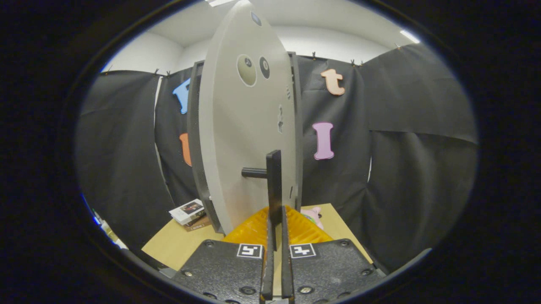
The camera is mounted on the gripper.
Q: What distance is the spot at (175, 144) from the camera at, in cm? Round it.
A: Roughly 33cm.
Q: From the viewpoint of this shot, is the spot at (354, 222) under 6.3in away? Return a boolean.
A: false
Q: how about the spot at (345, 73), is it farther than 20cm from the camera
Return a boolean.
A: true
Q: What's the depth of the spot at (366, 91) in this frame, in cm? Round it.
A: Roughly 28cm from the viewpoint.
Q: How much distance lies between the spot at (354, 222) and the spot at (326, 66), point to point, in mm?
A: Roughly 542mm in a straight line.
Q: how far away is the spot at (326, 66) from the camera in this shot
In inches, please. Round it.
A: Somewhere near 11in.
